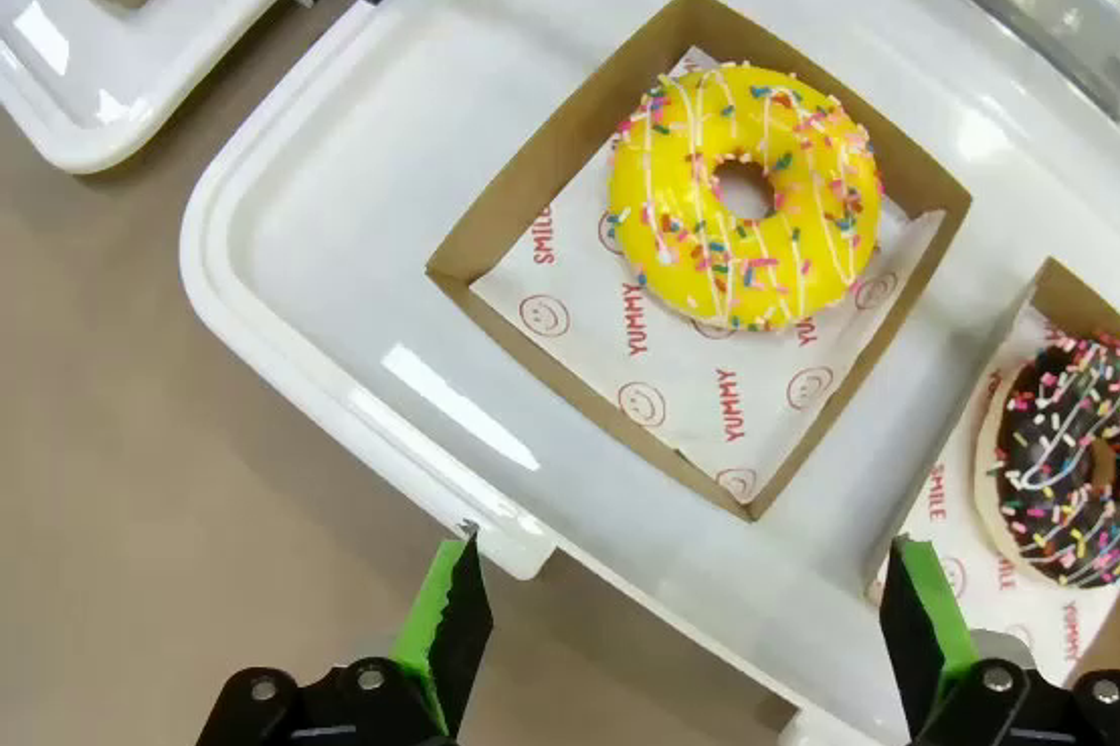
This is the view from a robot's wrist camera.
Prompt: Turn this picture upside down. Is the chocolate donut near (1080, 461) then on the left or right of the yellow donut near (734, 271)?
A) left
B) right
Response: A)

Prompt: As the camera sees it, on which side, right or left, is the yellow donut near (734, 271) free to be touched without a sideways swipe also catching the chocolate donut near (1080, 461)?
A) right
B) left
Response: B)

